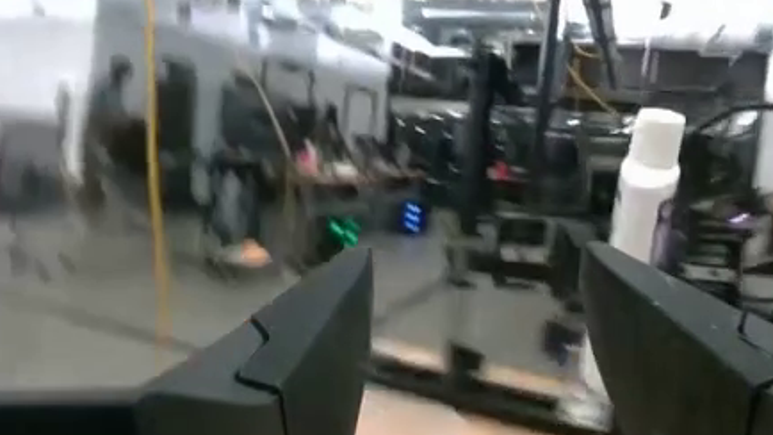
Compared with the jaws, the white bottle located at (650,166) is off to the right.
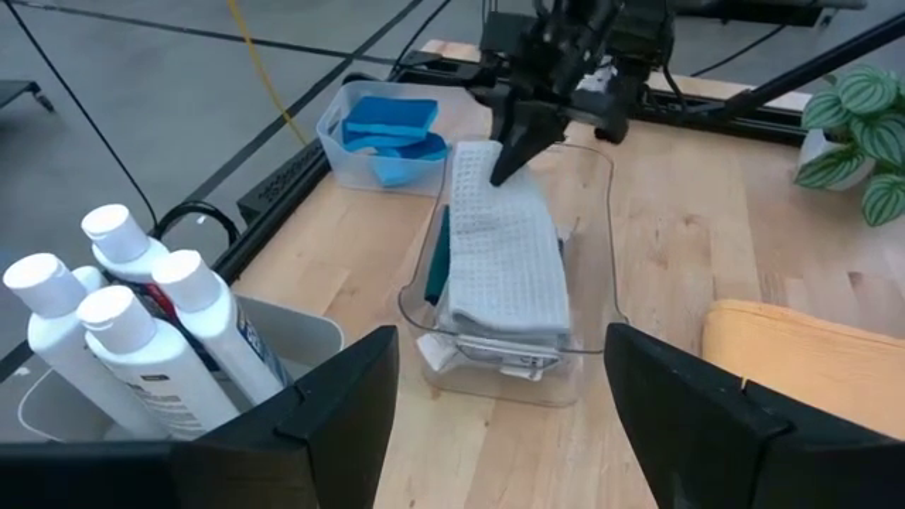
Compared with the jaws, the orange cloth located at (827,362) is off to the right.
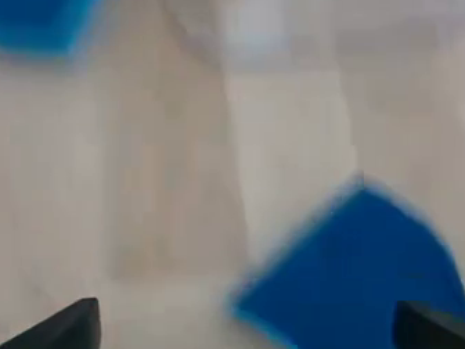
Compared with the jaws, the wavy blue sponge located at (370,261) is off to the right.
